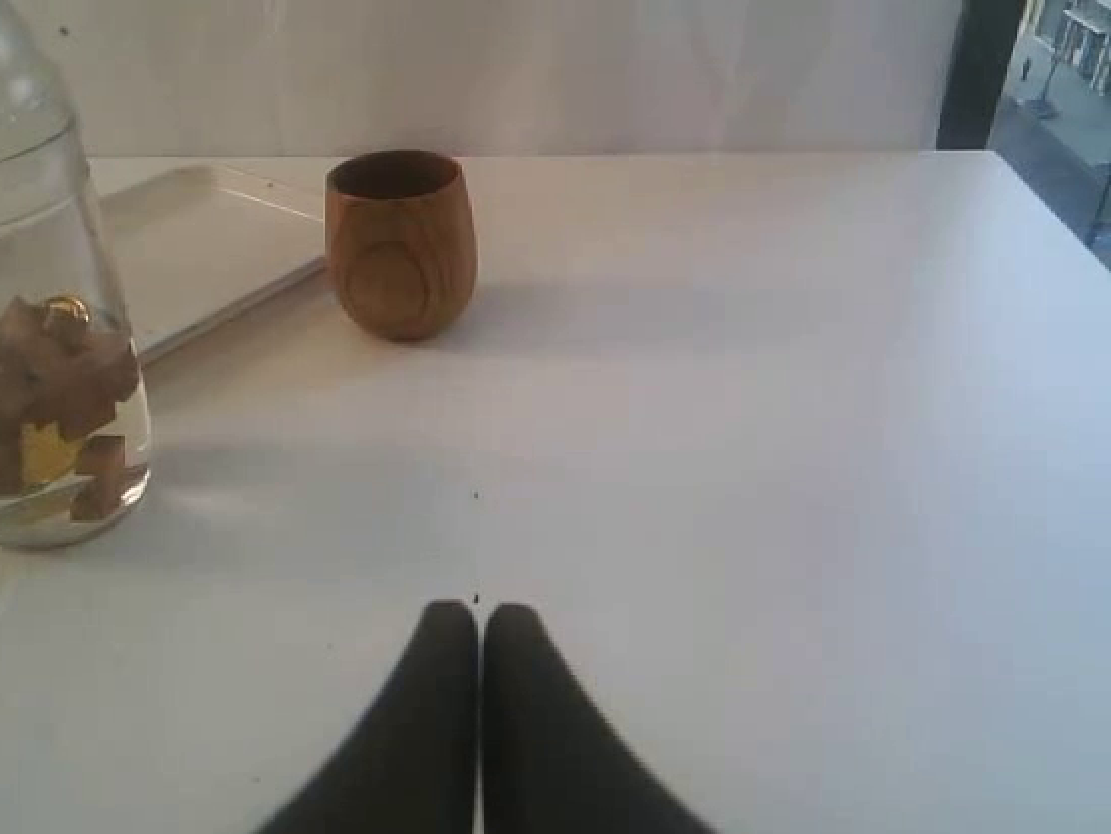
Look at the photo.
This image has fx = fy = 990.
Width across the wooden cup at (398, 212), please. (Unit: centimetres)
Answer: 7.3 cm.
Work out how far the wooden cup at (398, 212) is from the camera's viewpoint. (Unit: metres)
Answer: 0.471 m.
